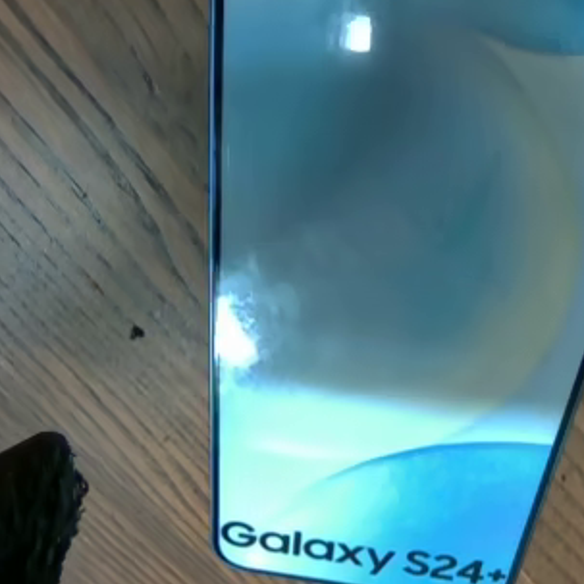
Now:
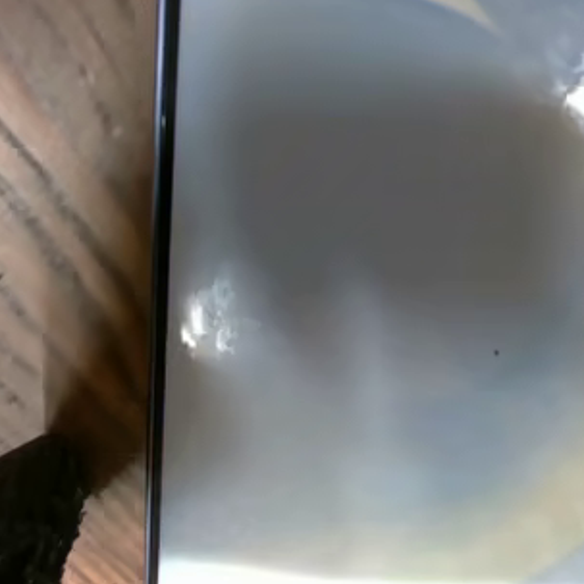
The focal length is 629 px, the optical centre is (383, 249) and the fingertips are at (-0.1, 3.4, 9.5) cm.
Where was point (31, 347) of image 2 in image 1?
[106, 246]
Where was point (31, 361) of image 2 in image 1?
[106, 256]
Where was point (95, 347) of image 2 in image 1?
[148, 245]
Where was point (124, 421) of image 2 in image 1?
[170, 298]
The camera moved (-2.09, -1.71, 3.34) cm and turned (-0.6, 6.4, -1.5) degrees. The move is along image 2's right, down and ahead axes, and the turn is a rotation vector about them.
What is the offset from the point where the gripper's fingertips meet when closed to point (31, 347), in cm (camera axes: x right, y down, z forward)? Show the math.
Same point in image 1: (106, 246)
Lens distortion: small
With the camera's turn undone = (106, 246) rotated by (0.6, -6.4, 1.5) degrees = (18, 230)
Disparity in y = 230 - 347 = -117 px
Pixels from centre = 230 - 249 = -19 px
Depth = (focal length · move down - pixels from centre · move ahead) / disparity = (629 · (-1.71) - (-19) · 3.34) / (-117) = (-1075.59 - (-63.46)) / (-117) = -1012.13 / (-117) = 8.7 cm
Right of the camera = (x - centre x) · depth / focal length = (31 - 383) · 8.7 / 629 = -4.9 cm
Down from the camera = (y - centre y) · depth / focal length = (347 - 249) · 8.7 / 629 = 1.4 cm
Offset = (right, down, depth) - fingertips = (-4.9, 1.4, 8.7) - (-0.1, 3.4, 9.5) = (-4.8, -2.0, -0.8) cm
Would closing now pinch that exact spot? no
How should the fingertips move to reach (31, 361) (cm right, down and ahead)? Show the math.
Same point in image 1: (106, 256)
Lens distortion: small
With the camera's turn undone = (106, 256) rotated by (0.6, -6.4, 1.5) degrees = (17, 241)
Disparity in y = 241 - 361 = -120 px
Pixels from centre = 241 - 249 = -8 px
Depth = (focal length · move down - pixels from centre · move ahead) / disparity = (629 · (-1.71) - (-8) · 3.34) / (-120) = (-1075.59 - (-26.72)) / (-120) = -1048.87 / (-120) = 8.7 cm
Right of the camera = (x - centre x) · depth / focal length = (31 - 383) · 8.7 / 629 = -4.9 cm
Down from the camera = (y - centre y) · depth / focal length = (361 - 249) · 8.7 / 629 = 1.5 cm
Offset = (right, down, depth) - fingertips = (-4.9, 1.5, 8.7) - (-0.1, 3.4, 9.5) = (-4.8, -1.9, -0.8) cm
Would closing now pinch that exact spot? no
